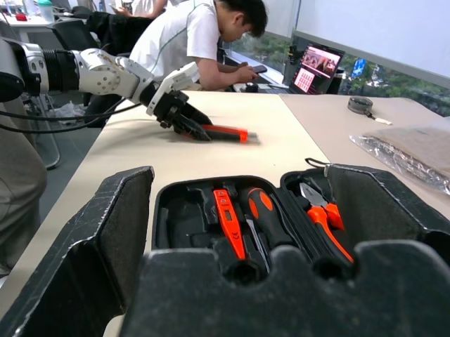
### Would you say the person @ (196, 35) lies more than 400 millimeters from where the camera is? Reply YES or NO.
YES.

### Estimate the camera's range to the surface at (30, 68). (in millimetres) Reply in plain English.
Roughly 348 millimeters.

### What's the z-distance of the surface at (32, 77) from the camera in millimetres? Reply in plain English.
I'd say 351 millimeters.

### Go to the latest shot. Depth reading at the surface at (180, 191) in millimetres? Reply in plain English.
It's roughly 325 millimeters from the lens.

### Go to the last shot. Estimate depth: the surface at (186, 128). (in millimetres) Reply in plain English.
Looks like 471 millimeters.

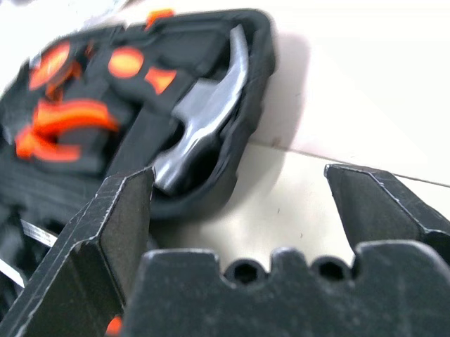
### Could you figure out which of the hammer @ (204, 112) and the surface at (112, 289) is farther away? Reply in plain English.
The hammer @ (204, 112) lies farther out.

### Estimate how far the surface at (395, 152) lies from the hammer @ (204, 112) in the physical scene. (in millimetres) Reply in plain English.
Estimated: 97 millimeters.

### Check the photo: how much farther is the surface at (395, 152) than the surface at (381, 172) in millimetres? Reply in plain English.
Approximately 56 millimeters.

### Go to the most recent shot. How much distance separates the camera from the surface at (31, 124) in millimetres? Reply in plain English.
206 millimeters.

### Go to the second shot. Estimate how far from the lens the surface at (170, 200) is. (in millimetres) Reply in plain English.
About 140 millimeters from the camera.

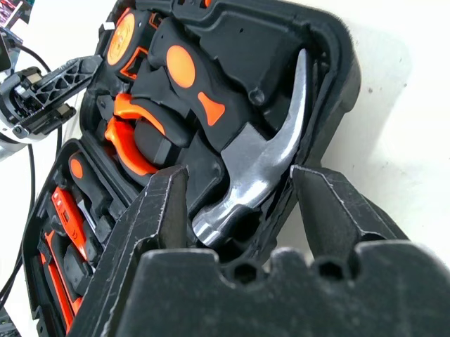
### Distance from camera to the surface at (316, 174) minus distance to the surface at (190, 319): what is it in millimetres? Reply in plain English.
The surface at (316, 174) is 45 millimeters farther back.

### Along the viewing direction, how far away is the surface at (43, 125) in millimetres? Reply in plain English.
Roughly 274 millimeters.

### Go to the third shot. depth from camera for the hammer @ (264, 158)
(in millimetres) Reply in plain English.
It's about 129 millimeters away.

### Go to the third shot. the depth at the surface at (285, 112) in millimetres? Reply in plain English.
It's about 136 millimeters away.

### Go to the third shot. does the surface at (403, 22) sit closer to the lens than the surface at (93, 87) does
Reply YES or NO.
YES.

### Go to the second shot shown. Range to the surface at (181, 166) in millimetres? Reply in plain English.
It's roughly 143 millimeters from the lens.

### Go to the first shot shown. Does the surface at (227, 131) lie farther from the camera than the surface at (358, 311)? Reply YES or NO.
YES.

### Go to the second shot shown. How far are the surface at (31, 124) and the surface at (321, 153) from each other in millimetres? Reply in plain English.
I get 206 millimeters.

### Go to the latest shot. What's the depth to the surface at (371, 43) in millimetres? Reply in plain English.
The depth is 146 millimeters.

